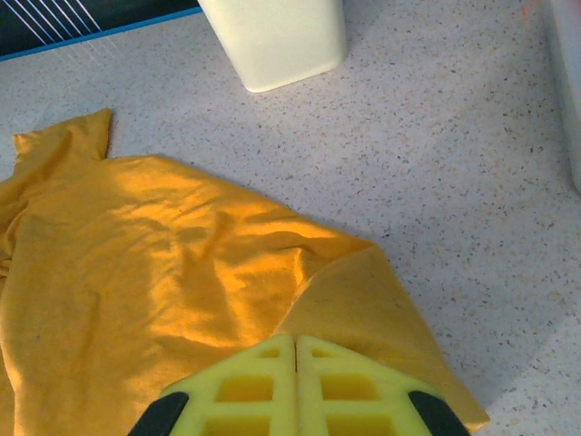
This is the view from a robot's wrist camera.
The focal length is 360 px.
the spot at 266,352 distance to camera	80 mm.
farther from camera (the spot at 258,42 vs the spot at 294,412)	The spot at 258,42.
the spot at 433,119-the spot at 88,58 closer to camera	The spot at 433,119.
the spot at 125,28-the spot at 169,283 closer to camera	The spot at 169,283.
